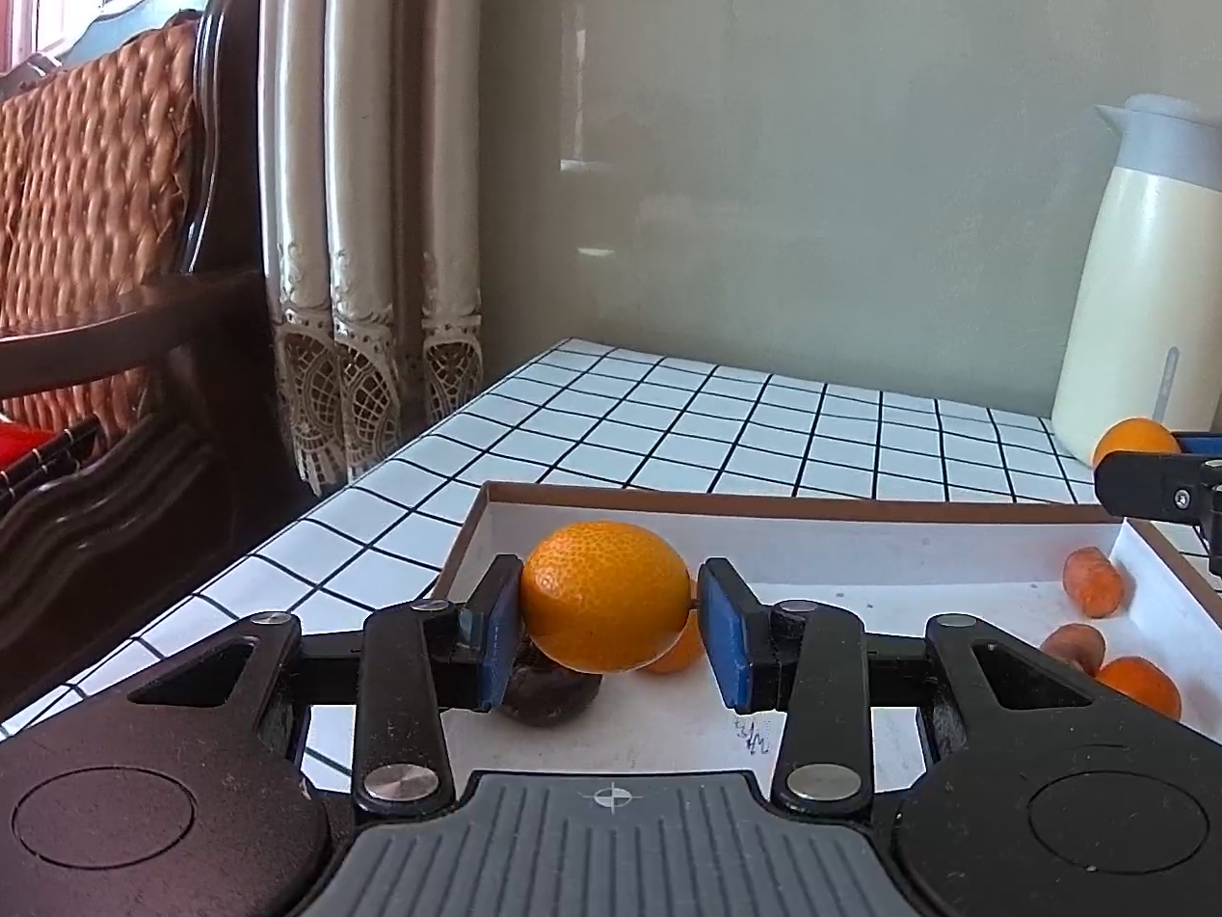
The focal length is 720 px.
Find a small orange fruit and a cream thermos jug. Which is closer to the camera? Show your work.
Small orange fruit: pixel (600, 589), depth ~ 13.2 cm
Cream thermos jug: pixel (1156, 303), depth ~ 37.7 cm
Depths: 13.2 < 37.7
Closer: small orange fruit
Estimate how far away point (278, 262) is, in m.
0.61
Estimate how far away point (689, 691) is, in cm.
25.8
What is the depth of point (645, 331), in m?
0.66
